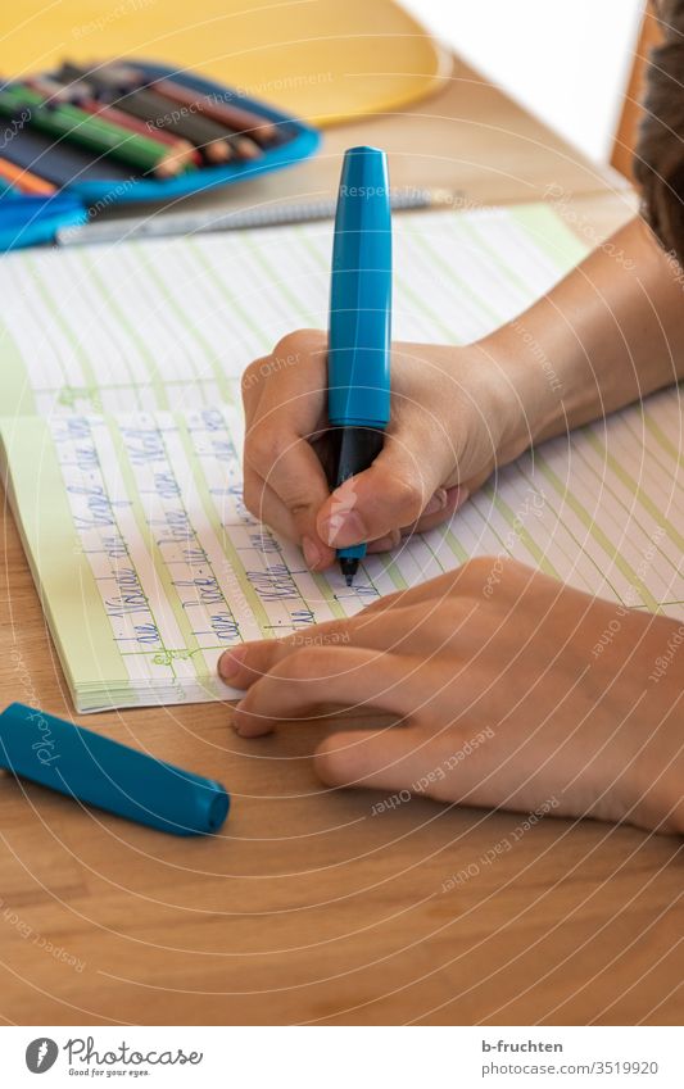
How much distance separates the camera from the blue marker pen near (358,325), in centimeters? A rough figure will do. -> 63 cm
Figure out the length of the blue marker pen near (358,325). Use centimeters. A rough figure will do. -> 12 cm
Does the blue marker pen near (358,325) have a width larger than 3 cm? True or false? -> false
